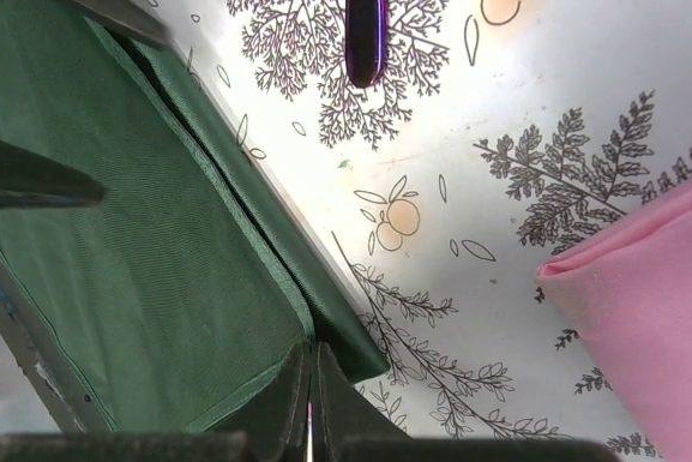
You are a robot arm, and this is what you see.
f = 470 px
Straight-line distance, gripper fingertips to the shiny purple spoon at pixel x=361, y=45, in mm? 88 mm.
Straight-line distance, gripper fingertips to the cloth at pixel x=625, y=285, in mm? 88 mm.
